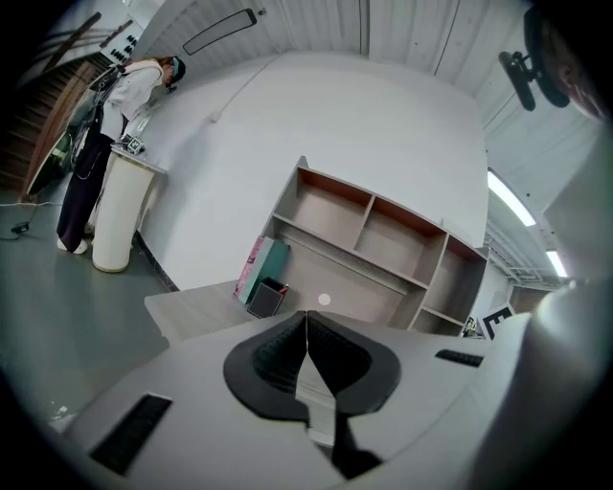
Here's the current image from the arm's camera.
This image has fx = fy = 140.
How far is point [290, 288] from where the picture was taken, in millimeters? Return JSON.
Answer: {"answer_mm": 610}
How do point [374, 148] and point [256, 147] compare, which is closer to the camera? Return JSON.
Answer: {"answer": "point [374, 148]"}
Depth to point [338, 304], please. (in millimeters) Return JSON.
Answer: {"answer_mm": 564}
What distance is point [423, 179] from the camera at, in millimeters? Return JSON.
Answer: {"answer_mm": 528}
Estimate depth: point [353, 123]. (in millimeters) Return JSON.
Answer: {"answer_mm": 617}
Guess how far point [287, 223] is from the lens. (in millimeters) Return JSON.
Answer: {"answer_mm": 537}
Determine the distance from point [374, 148] to point [256, 147]. (in millimeters) Return JSON.
Answer: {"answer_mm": 641}
